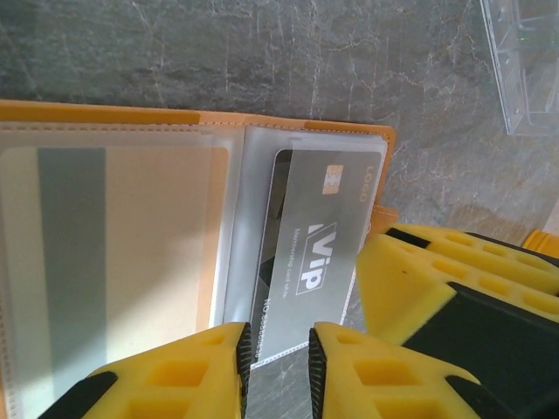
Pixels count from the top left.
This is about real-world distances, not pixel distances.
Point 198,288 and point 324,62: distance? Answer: 3.5in
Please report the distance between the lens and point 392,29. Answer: 5.5in
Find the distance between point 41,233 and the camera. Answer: 2.9in
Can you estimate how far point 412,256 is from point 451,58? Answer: 4.9in
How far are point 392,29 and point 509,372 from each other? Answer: 5.0in
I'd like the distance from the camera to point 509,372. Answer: 3.4in
